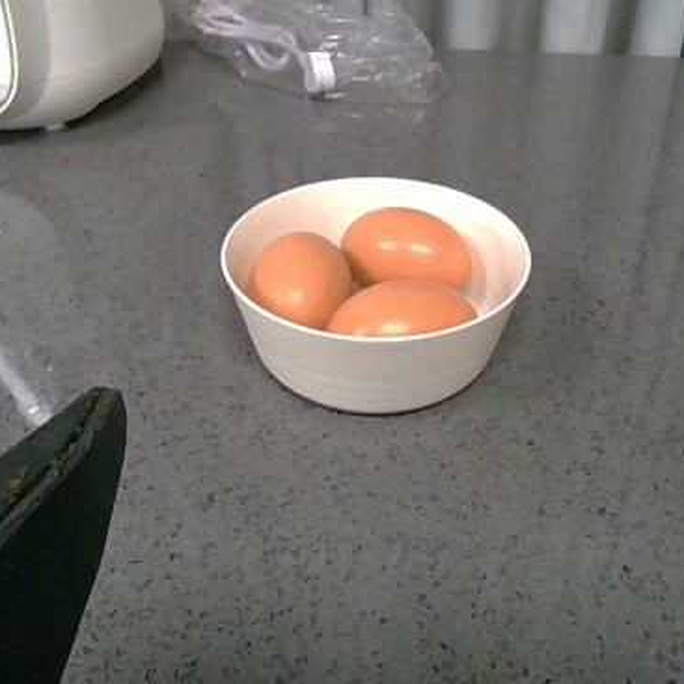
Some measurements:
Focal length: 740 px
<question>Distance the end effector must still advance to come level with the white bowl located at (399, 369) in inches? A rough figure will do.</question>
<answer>5 inches</answer>
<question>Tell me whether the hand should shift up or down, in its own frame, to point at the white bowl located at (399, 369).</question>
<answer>down</answer>
